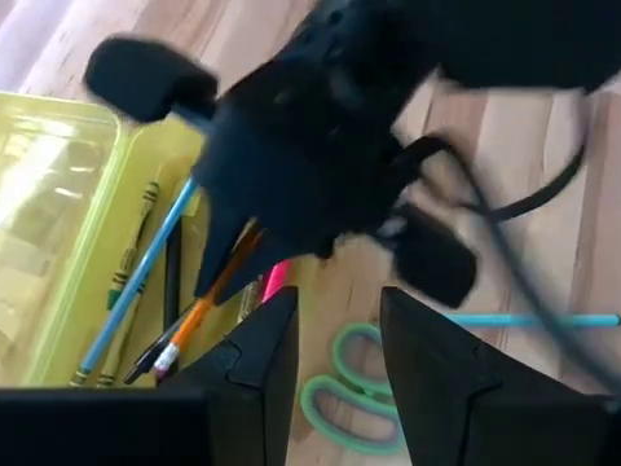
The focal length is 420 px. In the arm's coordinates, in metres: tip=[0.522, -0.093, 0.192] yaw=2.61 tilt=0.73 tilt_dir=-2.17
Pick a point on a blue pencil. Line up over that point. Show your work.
Blue pencil: at (586, 321)
Spot straight below the gripper: (306, 365)
Gap right in the image ≈ 0.195 m
Gap up in the image ≈ 0.029 m
Image right, in the arm's axes = (cos(yaw), sin(yaw)) = (cos(2.61), sin(2.61)) = (-0.862, 0.507)
Image up, in the arm's axes = (-sin(yaw), cos(yaw)) = (-0.507, -0.862)
Move = gap right * image right + gap up * image up = 0.195 * (-0.862, 0.507) + 0.029 * (-0.507, -0.862) = (-0.183, 0.074) m
Target = tip + move = (0.522, -0.093) + (-0.183, 0.074) = (0.339, -0.019) m
Distance to move = sqrt((-0.183)^2 + 0.074^2) = 0.197 m
Lined up before the move (within 0.02 m)? 0.197 >= 0.02, so no
